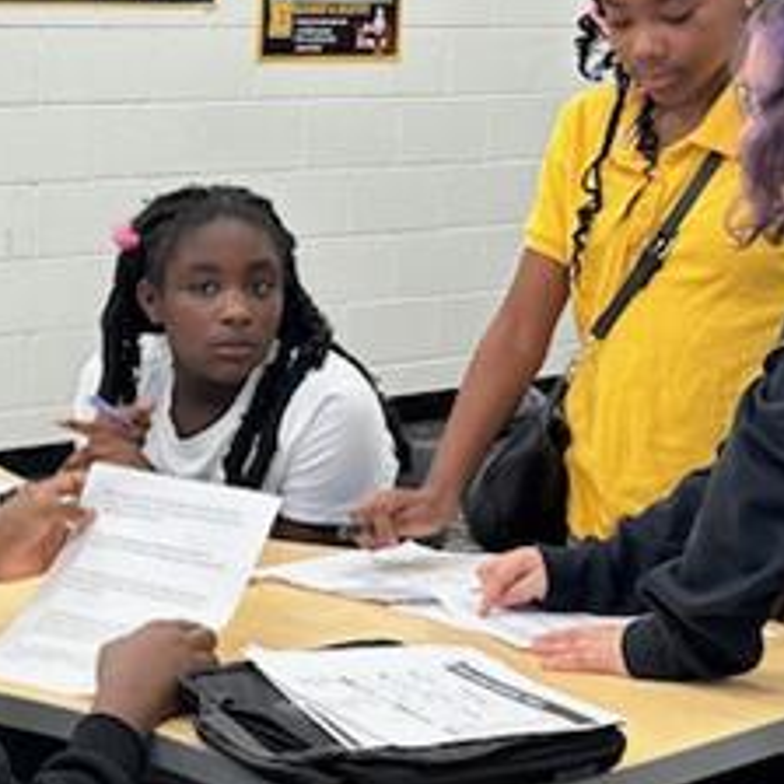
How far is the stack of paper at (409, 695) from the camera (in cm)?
187.5
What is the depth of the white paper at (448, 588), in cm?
235.5
